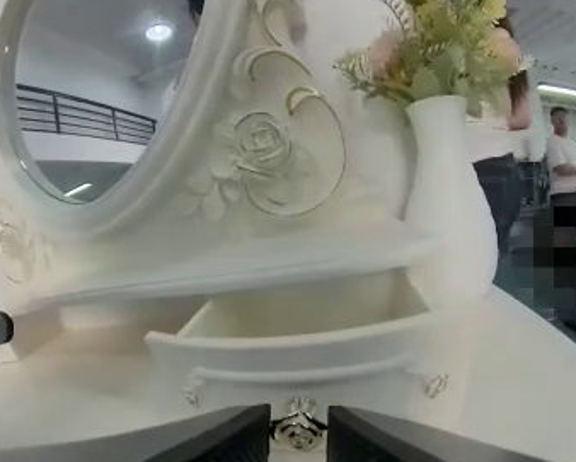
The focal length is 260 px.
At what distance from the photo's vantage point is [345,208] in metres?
0.279

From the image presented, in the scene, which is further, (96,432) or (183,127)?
(183,127)

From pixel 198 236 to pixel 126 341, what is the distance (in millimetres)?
172

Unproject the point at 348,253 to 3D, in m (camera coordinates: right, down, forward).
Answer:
(0.038, 0.013, 0.159)

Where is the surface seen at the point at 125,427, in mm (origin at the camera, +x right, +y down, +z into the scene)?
(-134, 149, 149)

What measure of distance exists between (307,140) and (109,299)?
0.244m

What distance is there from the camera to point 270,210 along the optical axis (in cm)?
28.8

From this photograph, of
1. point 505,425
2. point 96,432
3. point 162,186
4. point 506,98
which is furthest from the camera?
point 162,186

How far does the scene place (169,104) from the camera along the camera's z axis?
0.900ft

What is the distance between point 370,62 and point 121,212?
1.095 feet

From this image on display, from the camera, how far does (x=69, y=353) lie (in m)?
0.280

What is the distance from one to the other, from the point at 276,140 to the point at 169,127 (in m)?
0.123

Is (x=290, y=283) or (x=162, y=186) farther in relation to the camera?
(x=162, y=186)

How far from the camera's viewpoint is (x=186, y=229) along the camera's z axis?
1.014 feet

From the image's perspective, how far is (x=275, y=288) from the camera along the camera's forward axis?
0.160 metres

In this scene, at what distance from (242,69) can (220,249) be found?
198 mm

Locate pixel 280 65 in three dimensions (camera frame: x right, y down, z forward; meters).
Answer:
(-0.009, -0.176, 0.261)

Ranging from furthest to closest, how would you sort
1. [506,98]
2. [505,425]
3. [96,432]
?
[506,98]
[96,432]
[505,425]

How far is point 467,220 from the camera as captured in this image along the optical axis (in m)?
0.211

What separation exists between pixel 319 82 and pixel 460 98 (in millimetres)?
140

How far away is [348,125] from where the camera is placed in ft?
0.890

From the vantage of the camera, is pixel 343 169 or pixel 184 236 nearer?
pixel 343 169

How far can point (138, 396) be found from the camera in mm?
183
